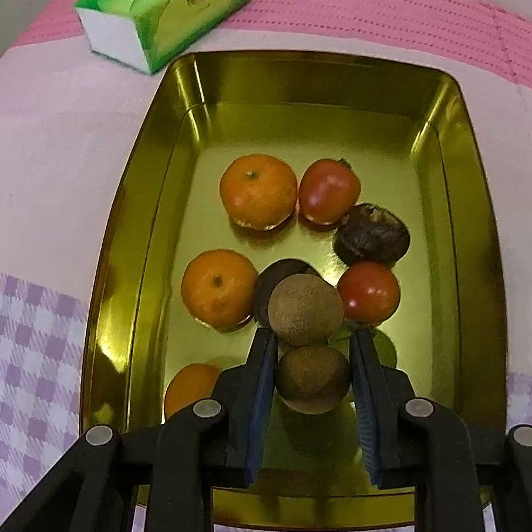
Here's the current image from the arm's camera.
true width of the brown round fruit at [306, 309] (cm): 2.6
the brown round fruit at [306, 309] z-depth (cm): 11.8
